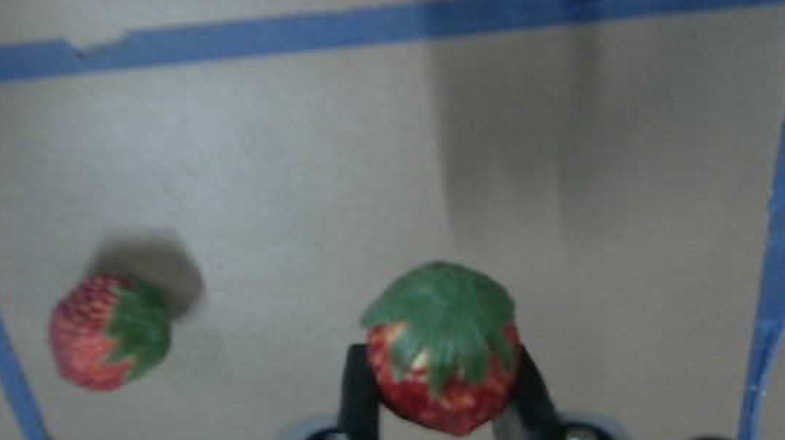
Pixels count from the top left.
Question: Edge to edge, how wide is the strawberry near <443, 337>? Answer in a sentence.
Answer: Side to side, the width of the strawberry near <443, 337> is about 2.8 cm.

